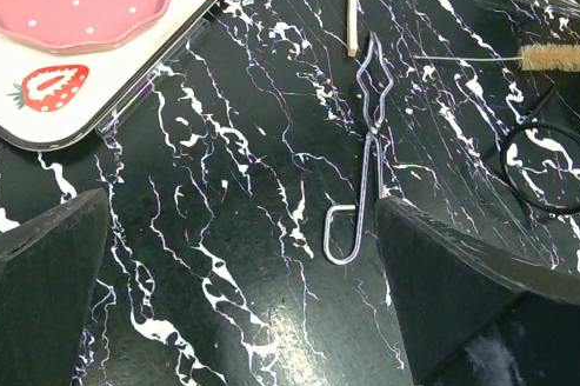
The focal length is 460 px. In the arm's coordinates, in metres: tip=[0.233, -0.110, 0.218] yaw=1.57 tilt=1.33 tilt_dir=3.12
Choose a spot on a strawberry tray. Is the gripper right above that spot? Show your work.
Strawberry tray: at (40, 99)
Going straight down, the gripper lands at: (215, 302)
Error right in the picture: about -0.155 m
Error up in the picture: about 0.159 m
Picture right, in the arm's axes = (cos(yaw), sin(yaw)) = (cos(1.57), sin(1.57)) = (0.001, 1.000)
Picture up, in the arm's axes = (-sin(yaw), cos(yaw)) = (-1.000, 0.001)
Move = error right * picture right + error up * picture up = -0.155 * (0.001, 1.000) + 0.159 * (-1.000, 0.001) = (-0.159, -0.155) m
Goal = tip + move = (0.233, -0.110) + (-0.159, -0.155) = (0.074, -0.265) m
Distance to move = sqrt((-0.159)^2 + (-0.155)^2) = 0.222 m
Lined up (within 0.02 m)? 0.222 >= 0.02, so no
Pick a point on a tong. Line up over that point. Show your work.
Tong: at (372, 125)
Going straight down, the gripper lands at: (215, 302)
Error right in the picture: about 0.132 m
Error up in the picture: about 0.152 m
Picture right, in the arm's axes = (cos(yaw), sin(yaw)) = (cos(1.57), sin(1.57)) = (0.001, 1.000)
Picture up, in the arm's axes = (-sin(yaw), cos(yaw)) = (-1.000, 0.001)
Move = error right * picture right + error up * picture up = 0.132 * (0.001, 1.000) + 0.152 * (-1.000, 0.001) = (-0.152, 0.132) m
Goal = tip + move = (0.233, -0.110) + (-0.152, 0.132) = (0.081, 0.022) m
Distance to move = sqrt((-0.152)^2 + 0.132^2) = 0.201 m
Lined up before moving (within 0.02 m)? 0.201 >= 0.02, so no
